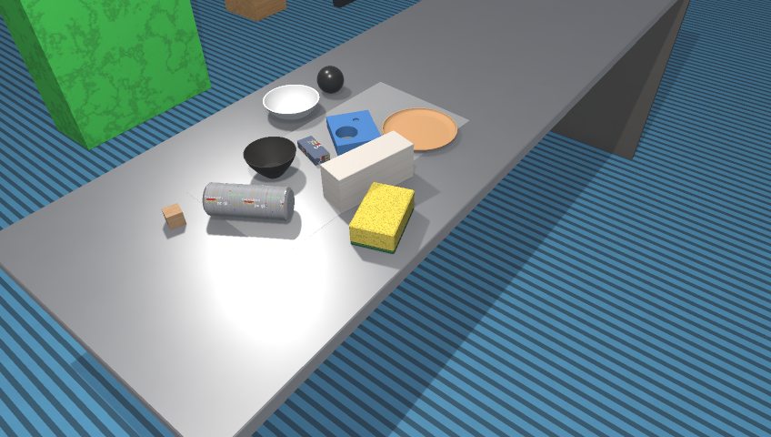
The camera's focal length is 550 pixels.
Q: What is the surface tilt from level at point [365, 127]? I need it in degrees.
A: 0
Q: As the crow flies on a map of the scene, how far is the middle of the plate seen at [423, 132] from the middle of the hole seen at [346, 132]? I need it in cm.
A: 14
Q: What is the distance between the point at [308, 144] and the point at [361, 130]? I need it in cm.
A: 10
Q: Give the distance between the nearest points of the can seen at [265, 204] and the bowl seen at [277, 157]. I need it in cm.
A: 4
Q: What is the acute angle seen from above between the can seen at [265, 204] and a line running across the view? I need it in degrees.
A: 6
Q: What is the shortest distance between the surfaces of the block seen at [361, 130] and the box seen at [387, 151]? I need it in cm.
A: 5
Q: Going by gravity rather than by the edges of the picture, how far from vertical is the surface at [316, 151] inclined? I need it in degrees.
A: 89
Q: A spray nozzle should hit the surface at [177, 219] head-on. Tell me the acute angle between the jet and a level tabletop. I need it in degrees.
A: 1
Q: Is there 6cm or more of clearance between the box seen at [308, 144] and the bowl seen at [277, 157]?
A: no
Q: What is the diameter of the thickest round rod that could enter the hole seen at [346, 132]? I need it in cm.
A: 4
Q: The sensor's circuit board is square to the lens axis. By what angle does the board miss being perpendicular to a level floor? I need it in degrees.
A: 43
